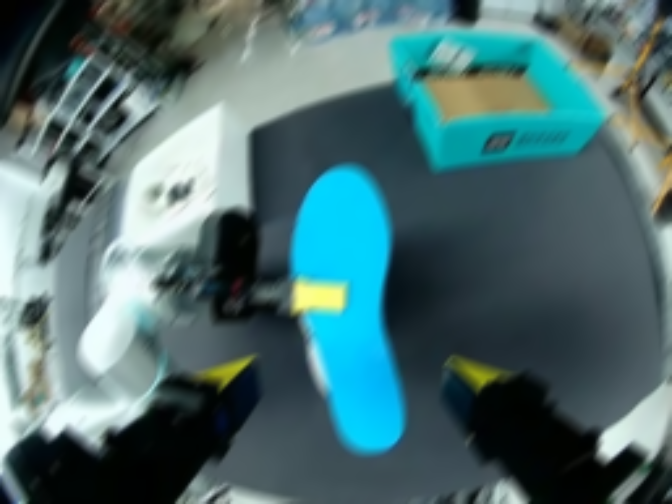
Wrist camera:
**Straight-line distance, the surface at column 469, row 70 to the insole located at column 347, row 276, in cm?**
Approx. 65.0 centimeters

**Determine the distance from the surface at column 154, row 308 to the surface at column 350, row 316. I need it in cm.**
Approx. 22.6 centimeters

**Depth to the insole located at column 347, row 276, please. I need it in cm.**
Approx. 21.0 centimeters

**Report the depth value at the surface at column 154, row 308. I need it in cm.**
Approx. 24.2 centimeters

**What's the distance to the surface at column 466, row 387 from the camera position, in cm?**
Approx. 7.6 centimeters

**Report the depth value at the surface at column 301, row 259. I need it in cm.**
Approx. 22.8 centimeters

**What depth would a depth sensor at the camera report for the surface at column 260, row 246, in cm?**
Approx. 55.0 centimeters

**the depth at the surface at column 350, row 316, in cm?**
Approx. 20.2 centimeters

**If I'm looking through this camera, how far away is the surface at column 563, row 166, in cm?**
Approx. 39.9 centimeters

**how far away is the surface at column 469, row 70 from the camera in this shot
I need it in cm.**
Approx. 48.1 centimeters

